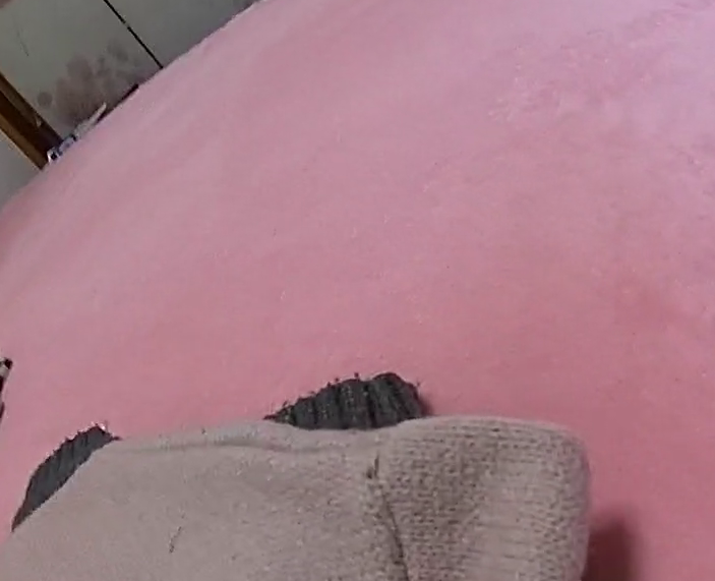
Figure out the depth difference between point (693, 140) and the closer point (323, 546)
(Unit: m) Format: JSON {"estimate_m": 0.067}
Need depth of point (624, 522) from the camera. (Unit: m) Format: JSON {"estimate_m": 0.115}
Give me the range from the camera to point (88, 412). (Unit: m) Format: JSON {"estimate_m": 0.330}
